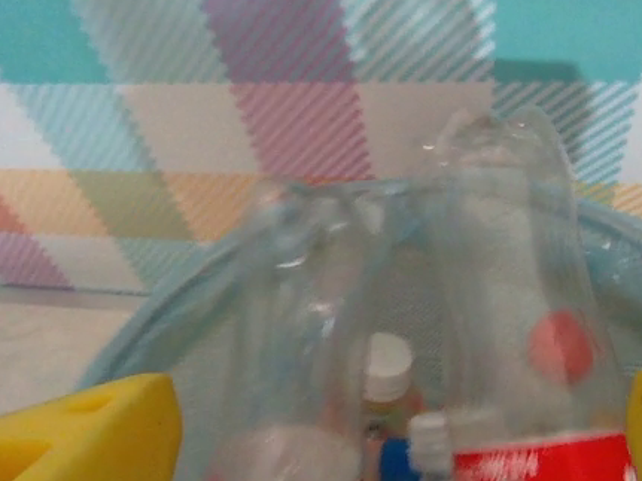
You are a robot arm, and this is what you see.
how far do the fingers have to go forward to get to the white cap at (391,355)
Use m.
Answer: The white cap at (391,355) is 0.167 m ahead.
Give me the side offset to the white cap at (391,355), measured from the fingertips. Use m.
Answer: I'd say 0.003 m left.
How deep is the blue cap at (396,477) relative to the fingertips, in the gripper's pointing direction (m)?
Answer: 0.114 m forward.
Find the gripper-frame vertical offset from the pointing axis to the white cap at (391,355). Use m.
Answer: It's 0.144 m down in the gripper's frame.
